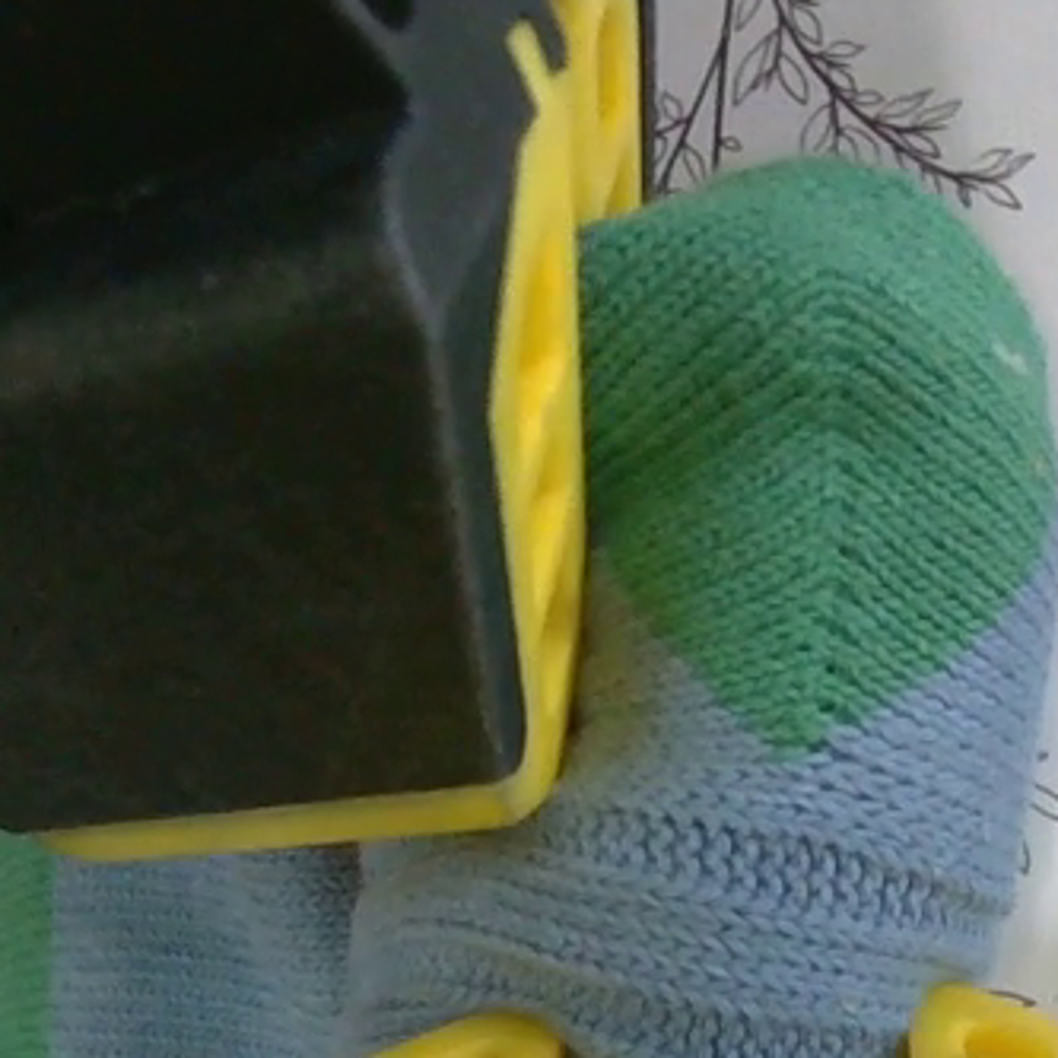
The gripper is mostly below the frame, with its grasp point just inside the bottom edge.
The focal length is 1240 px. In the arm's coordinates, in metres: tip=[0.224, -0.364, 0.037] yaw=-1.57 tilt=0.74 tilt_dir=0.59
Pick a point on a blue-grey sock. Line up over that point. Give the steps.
Blue-grey sock: pixel (789, 792)
Where the gripper would land: (727, 1055)
Error right in the picture ≈ 0.011 m
Error up in the picture ≈ 0.020 m
Picture right, in the arm's axes = (cos(yaw), sin(yaw)) = (cos(-1.57), sin(-1.57)) = (0.001, -1.000)
Picture up, in the arm's axes = (-sin(yaw), cos(yaw)) = (1.000, 0.001)
Move = error right × picture right + error up × picture up = 0.011 × (0.001, -1.000) + 0.020 × (1.000, 0.001) = (0.020, -0.011) m
New position = tip + move = (0.224, -0.364) + (0.020, -0.011) = (0.244, -0.375) m
Distance to move = √(0.020² + (-0.011)²) = 0.023 m
Already lined up (within 0.02 m)? 0.023 ≥ 0.02, so no
